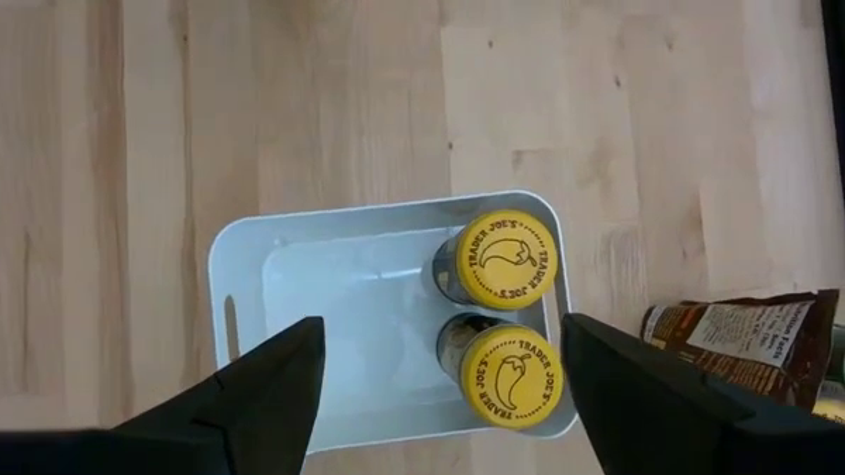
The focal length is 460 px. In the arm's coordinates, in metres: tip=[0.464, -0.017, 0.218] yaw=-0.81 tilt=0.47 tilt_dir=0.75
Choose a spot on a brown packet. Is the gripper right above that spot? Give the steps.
Brown packet: at (749, 330)
Going straight down, the gripper lands at: (411, 318)
Gap right in the image ~ 0.187 m
Gap up in the image ~ -0.004 m
Image right, in the arm's axes = (cos(yaw), sin(yaw)) = (cos(-0.81), sin(-0.81)) = (0.689, -0.724)
Image up, in the arm's axes = (-sin(yaw), cos(yaw)) = (0.724, 0.689)
Move = gap right * image right + gap up * image up = 0.187 * (0.689, -0.724) + (-0.004) * (0.724, 0.689) = (0.126, -0.138) m
Goal = tip + move = (0.464, -0.017) + (0.126, -0.138) = (0.590, -0.155) m
Length of the move = sqrt(0.126**2 + (-0.138)**2) = 0.187 m
Lined up (within 0.02 m)? 0.187 >= 0.02, so no
